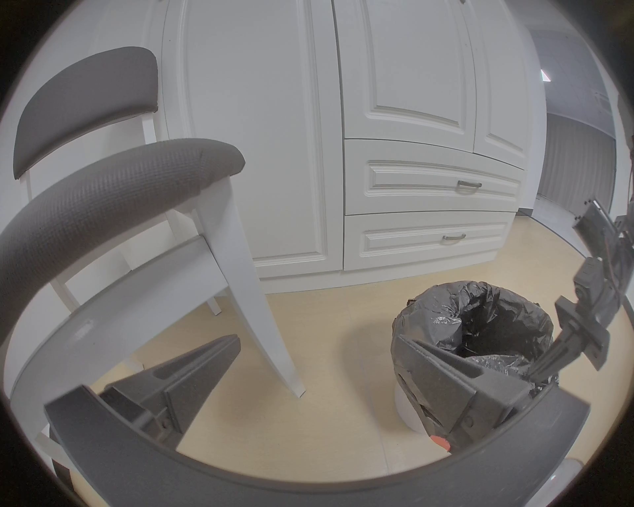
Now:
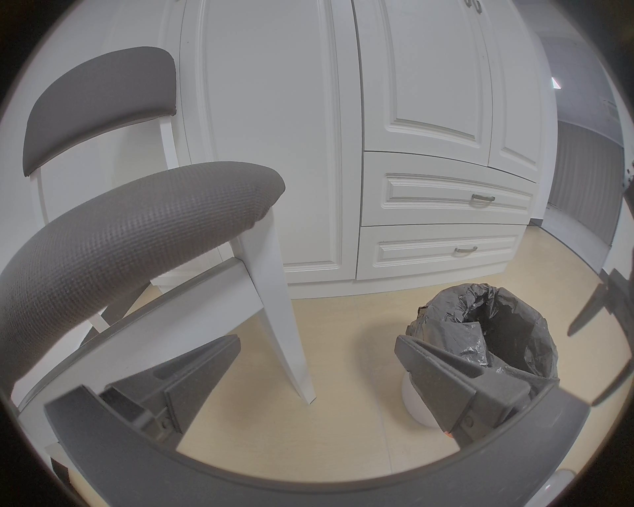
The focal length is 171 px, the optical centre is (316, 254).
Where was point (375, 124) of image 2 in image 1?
[355, 111]
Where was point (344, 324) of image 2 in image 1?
[333, 315]
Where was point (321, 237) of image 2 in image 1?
[305, 228]
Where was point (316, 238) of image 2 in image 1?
[300, 229]
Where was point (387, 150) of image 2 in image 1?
[368, 137]
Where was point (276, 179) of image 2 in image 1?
[229, 151]
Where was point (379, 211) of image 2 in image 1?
[362, 199]
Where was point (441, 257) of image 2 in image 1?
[430, 245]
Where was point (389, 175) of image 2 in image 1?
[371, 162]
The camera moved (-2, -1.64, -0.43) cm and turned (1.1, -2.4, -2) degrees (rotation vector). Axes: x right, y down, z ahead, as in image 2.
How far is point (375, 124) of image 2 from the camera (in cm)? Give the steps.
Same point in image 1: (355, 111)
Lens distortion: too large to triangulate
Depth by eye ~ 30.1 cm
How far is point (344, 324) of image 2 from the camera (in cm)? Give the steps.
Same point in image 1: (333, 315)
Lens distortion: small
With the camera's turn undone = (333, 315) rotated by (-1.1, 2.4, 2) degrees = (338, 320)
Shift in x = 338 - 344 = -6 px, too small to triangulate
Depth by eye ~ 48.8 cm
